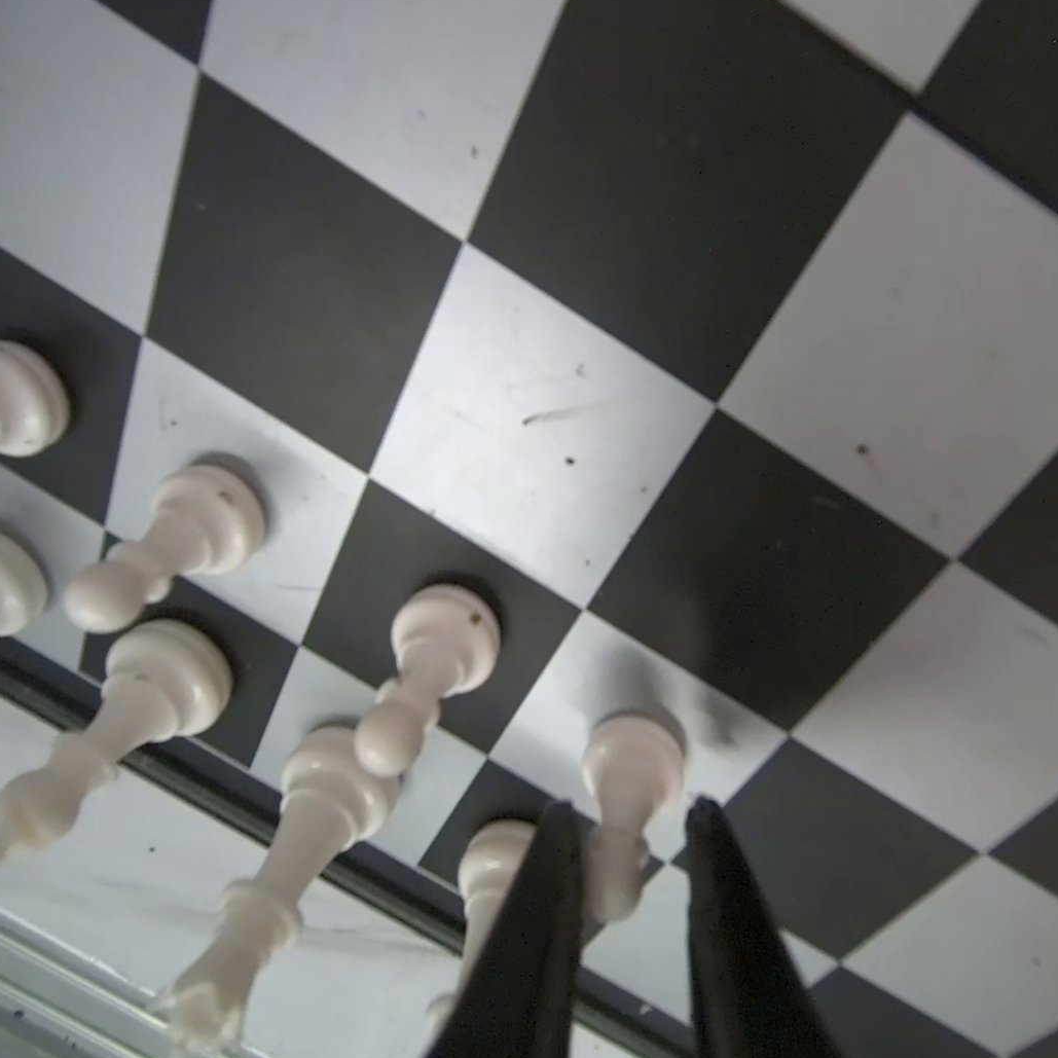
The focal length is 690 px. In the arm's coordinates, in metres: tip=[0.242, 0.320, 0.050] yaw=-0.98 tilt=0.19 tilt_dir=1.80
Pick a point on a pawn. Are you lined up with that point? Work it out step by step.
Pawn: at (637, 759)
Spot straight below the gripper: (619, 840)
Offset right in the image ≈ 0.001 m
Offset up in the image ≈ 0.003 m
Image right, in the arm's axes = (cos(yaw), sin(yaw)) = (cos(-0.98), sin(-0.98)) = (0.557, -0.830)
Image up, in the arm's axes = (-sin(yaw), cos(yaw)) = (0.830, 0.557)
Move = offset right * image right + offset up * image up = 0.001 * (0.557, -0.830) + 0.003 * (0.830, 0.557) = (0.003, 0.001) m
Goal = tip + move = (0.242, 0.320) + (0.003, 0.001) = (0.245, 0.321) m
Length of the move = sqrt(0.003^2 + 0.001^2) = 0.003 m
Lined up (within 0.02 m)? 0.003 < 0.02, so yes
